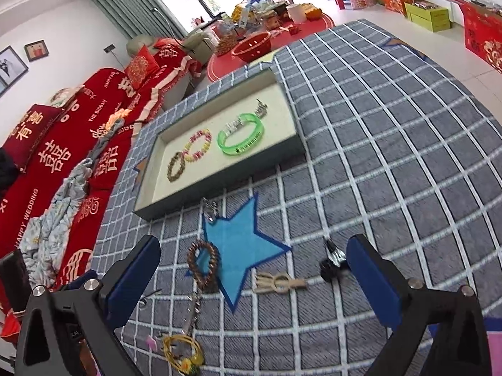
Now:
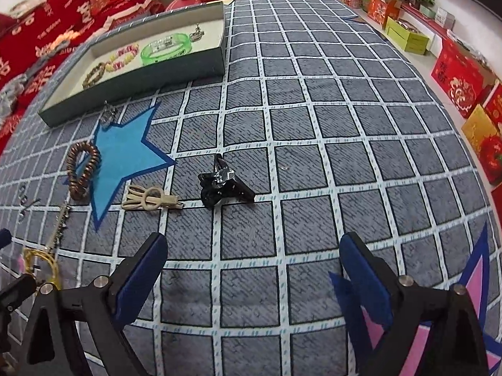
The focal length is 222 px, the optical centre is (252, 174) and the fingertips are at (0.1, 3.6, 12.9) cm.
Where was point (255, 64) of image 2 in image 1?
[328, 136]
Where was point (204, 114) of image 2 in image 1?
[303, 199]
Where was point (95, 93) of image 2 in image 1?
[190, 192]
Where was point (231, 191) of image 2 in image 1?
[344, 267]
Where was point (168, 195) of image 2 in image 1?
[294, 278]
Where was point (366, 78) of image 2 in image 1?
[424, 118]
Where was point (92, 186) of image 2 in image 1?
[218, 277]
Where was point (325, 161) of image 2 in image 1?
[409, 221]
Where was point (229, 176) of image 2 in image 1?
[341, 257]
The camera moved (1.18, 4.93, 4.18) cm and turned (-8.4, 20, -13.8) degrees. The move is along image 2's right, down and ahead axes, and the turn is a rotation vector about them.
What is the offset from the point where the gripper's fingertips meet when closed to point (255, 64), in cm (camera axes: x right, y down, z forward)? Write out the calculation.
In image 1: (328, 136)
Lens distortion: too large to triangulate
Depth ≈ 22.6 cm
Right of the camera ≈ 0.3 cm
Down from the camera ≈ -12.3 cm
From the fingertips = (right, down, depth) - fingertips = (0.3, -12.3, 22.6) - (0.1, 3.6, 12.9) = (0.2, -15.9, 9.7) cm
If I closed now, would that point be between the fingertips? no
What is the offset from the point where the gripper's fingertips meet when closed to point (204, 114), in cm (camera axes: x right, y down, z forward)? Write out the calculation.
In image 1: (303, 199)
Lens distortion: too large to triangulate
Depth ≈ 19.2 cm
Right of the camera ≈ -4.3 cm
Down from the camera ≈ -5.5 cm
From the fingertips = (right, down, depth) - fingertips = (-4.3, -5.5, 19.2) - (0.1, 3.6, 12.9) = (-4.4, -9.1, 6.3) cm
If I closed now, would that point be between the fingertips? no
